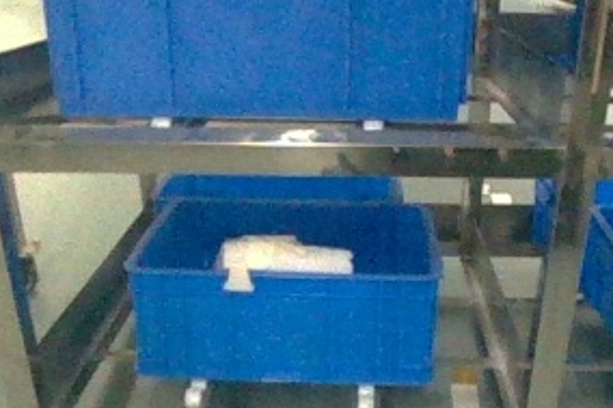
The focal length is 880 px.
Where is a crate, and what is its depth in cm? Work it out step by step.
Pixel: (361, 327)
Endpoints: (132, 290), (436, 295)
Span in the image = √((436 − 132)² + (295 − 290)²) = 304 px
Physical span ≈ 40.2 cm
Distance = focal length × physical span / span in the image = 880 × 40.2 / 304 = 116.4 cm
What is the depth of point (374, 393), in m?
1.20
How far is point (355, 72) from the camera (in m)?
0.93
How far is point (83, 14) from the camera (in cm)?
92.3
